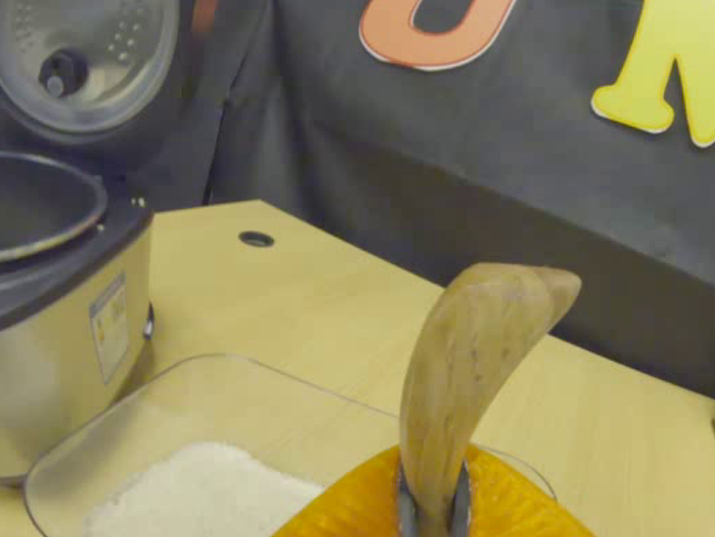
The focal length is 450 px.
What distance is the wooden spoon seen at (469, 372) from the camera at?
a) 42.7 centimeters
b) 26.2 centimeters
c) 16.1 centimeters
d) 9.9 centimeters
d) 9.9 centimeters
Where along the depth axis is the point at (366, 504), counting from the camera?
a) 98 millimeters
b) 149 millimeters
a) 98 millimeters
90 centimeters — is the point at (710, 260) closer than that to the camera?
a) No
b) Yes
b) Yes
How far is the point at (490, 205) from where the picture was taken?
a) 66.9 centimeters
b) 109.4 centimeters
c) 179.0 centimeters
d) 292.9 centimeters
a) 66.9 centimeters
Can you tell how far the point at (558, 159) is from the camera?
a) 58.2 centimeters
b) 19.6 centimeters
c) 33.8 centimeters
a) 58.2 centimeters
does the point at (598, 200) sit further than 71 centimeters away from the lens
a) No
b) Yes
a) No
